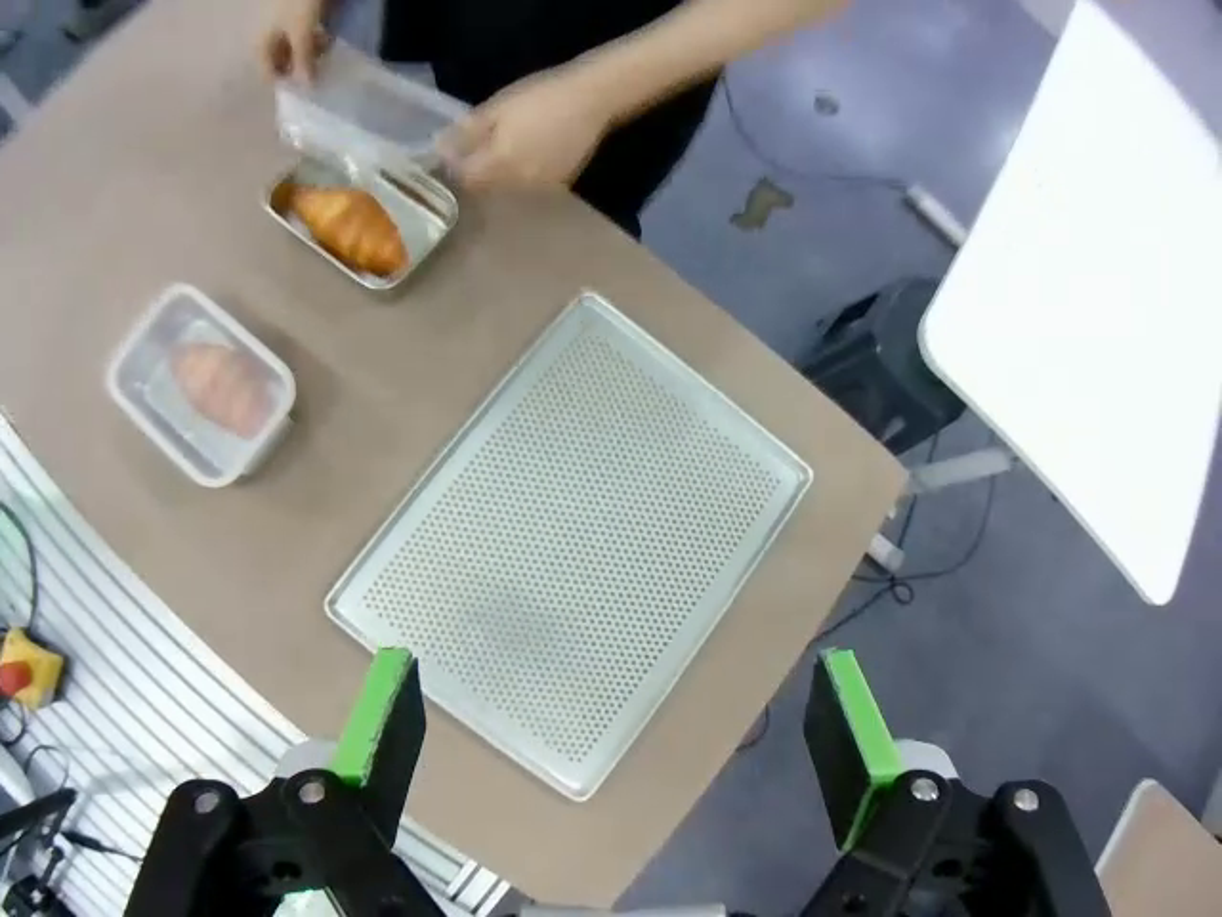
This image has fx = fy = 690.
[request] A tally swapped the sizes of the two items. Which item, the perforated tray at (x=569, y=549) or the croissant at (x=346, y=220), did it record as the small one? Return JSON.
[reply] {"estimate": "the perforated tray"}
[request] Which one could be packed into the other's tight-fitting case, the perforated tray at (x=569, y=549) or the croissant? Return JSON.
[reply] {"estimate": "the croissant"}
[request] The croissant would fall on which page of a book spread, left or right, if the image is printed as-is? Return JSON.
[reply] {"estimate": "left"}
